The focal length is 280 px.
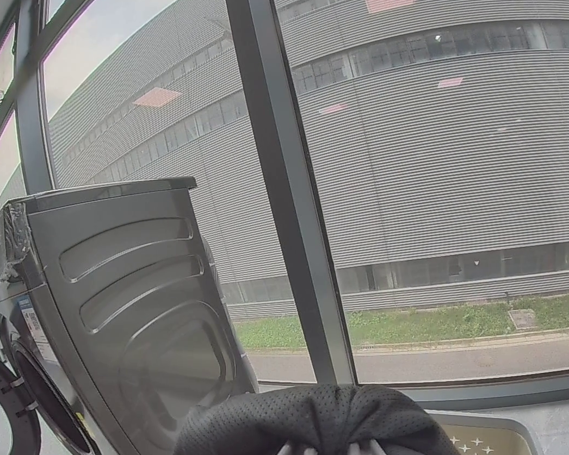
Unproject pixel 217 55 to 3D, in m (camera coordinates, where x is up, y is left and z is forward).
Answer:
(0.537, 0.216, 0.827)

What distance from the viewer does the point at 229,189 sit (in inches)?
34.76

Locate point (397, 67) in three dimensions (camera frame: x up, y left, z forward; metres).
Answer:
(0.398, -0.259, 0.618)

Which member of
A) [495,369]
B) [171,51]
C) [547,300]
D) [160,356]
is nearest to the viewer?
[160,356]

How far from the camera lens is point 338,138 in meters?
0.703

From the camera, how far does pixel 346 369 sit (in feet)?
2.624

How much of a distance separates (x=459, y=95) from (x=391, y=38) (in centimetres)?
21.1

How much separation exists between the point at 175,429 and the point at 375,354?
0.620 m

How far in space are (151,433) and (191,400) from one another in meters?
0.114

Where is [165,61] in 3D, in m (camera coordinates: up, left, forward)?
(0.584, 0.419, 0.907)

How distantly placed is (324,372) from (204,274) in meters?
0.446

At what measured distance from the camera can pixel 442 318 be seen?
693mm

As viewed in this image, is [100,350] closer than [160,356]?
Yes

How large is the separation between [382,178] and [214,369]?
61.4 cm

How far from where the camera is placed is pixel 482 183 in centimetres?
58.2

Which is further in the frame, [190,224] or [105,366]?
[190,224]

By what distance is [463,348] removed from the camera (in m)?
0.681

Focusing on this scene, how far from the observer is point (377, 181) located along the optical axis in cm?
69.4

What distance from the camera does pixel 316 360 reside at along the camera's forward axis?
747 millimetres

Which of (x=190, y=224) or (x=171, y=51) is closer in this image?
(x=190, y=224)

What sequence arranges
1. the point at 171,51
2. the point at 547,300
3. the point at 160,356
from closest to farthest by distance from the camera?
the point at 160,356 → the point at 547,300 → the point at 171,51

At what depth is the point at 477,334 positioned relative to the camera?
2.153 ft

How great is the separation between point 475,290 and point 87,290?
861 mm
